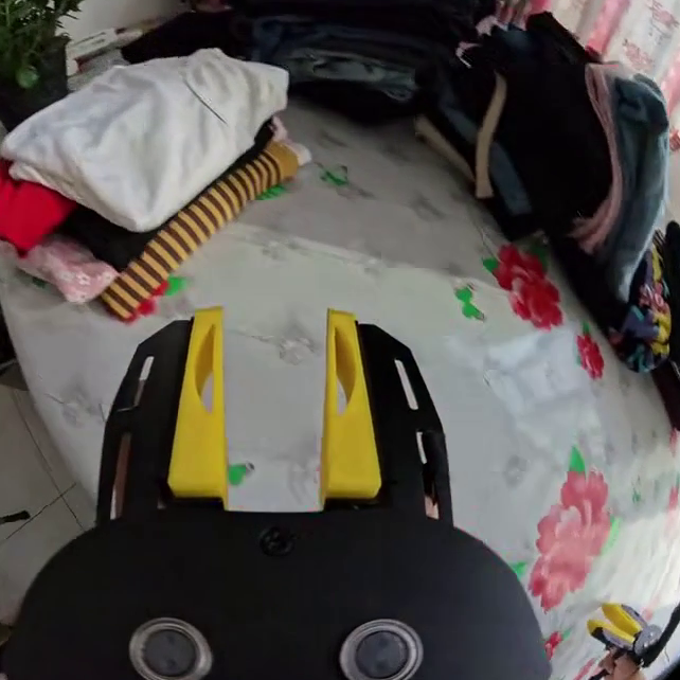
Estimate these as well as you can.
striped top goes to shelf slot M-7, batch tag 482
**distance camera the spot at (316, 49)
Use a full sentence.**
The photo places the spot at (316, 49) at a depth of 12.0 in.

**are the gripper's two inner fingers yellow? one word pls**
Yes

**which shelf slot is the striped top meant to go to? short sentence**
The striped top goes to shelf slot M-7.

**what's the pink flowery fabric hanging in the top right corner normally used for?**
Covering a window

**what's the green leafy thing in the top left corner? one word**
Plant

